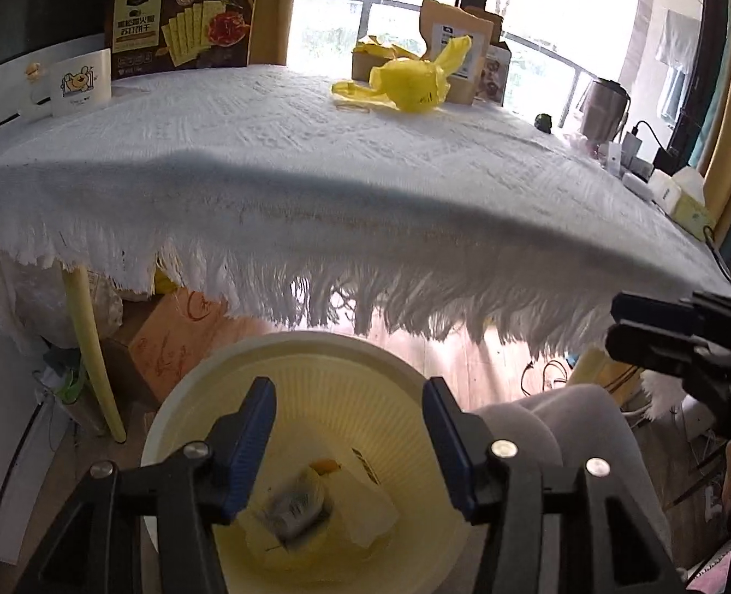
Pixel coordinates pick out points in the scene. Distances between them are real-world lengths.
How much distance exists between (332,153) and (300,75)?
41.8cm

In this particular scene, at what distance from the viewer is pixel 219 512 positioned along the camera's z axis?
62 millimetres

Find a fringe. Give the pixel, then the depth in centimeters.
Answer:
(302, 285), 22.6 centimeters

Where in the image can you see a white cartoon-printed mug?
(79,84)

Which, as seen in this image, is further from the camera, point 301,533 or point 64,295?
point 64,295

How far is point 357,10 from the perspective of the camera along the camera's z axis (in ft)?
5.333

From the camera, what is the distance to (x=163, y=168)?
0.570 ft

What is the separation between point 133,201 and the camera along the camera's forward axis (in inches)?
7.31

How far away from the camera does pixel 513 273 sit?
0.683 feet

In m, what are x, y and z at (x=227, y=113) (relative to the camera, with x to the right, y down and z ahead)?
(-0.125, -0.171, 0.259)

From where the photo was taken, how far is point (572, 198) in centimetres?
25.6

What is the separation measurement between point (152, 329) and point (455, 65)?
71.3 cm

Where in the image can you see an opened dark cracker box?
[186,24]

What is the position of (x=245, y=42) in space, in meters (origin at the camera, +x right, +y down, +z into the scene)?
(-0.234, -0.515, 0.503)

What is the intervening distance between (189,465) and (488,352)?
45.26 inches

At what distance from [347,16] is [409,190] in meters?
2.350

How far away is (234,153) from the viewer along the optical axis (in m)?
0.189

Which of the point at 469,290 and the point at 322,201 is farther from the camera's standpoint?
the point at 469,290

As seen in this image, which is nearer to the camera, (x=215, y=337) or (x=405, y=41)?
(x=215, y=337)

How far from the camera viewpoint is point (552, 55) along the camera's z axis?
161.6 cm

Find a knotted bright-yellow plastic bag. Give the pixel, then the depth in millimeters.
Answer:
[415,84], 328 millimeters
